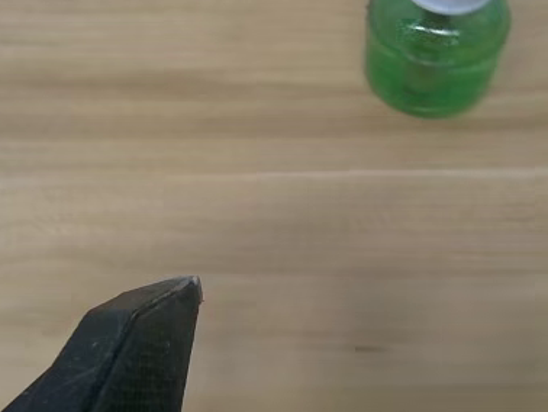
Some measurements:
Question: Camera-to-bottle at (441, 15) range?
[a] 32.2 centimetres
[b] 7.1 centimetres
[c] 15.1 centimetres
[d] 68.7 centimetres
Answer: [c] 15.1 centimetres

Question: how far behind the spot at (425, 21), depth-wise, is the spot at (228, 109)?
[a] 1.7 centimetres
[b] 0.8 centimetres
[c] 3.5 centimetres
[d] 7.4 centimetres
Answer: [c] 3.5 centimetres

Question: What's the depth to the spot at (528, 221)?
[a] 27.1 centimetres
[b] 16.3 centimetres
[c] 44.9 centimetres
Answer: [b] 16.3 centimetres

